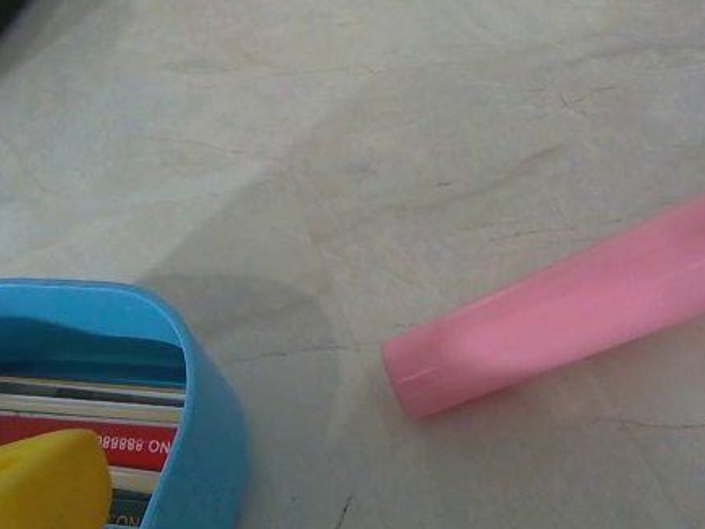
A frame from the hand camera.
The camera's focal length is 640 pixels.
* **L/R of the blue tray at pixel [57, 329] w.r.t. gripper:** left
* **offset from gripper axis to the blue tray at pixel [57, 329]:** left 0.101 m, down 0.032 m
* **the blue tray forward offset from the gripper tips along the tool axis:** 0.077 m
